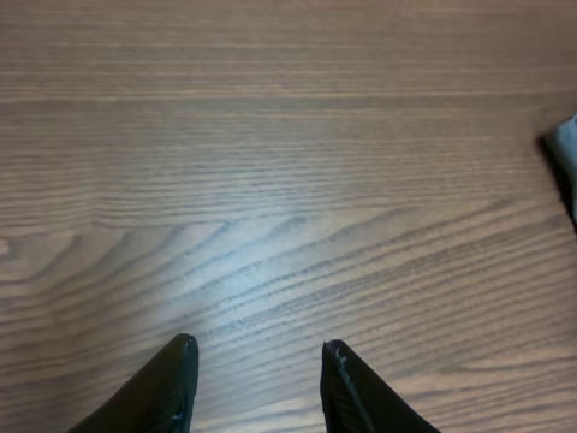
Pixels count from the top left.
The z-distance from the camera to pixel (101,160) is 9.6 inches.
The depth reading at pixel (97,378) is 8.6 inches.
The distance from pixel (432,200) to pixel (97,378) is 10.4 inches.
